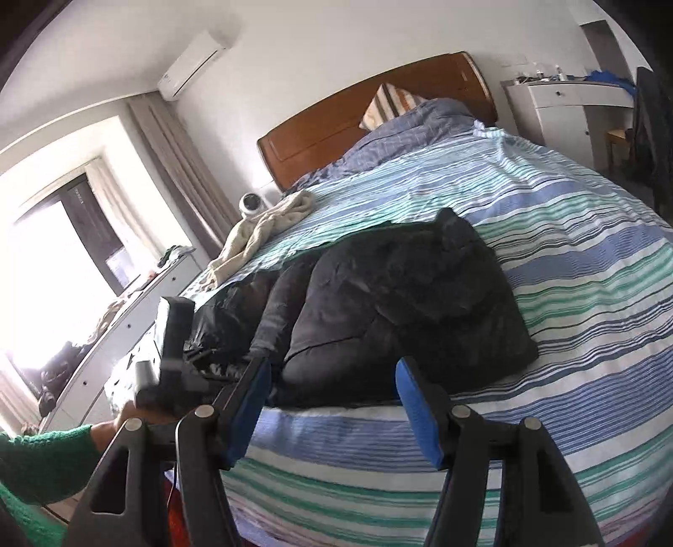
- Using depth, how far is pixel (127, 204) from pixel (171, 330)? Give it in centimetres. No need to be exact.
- 306 cm
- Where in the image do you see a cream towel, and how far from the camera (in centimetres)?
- (261, 232), 93 cm
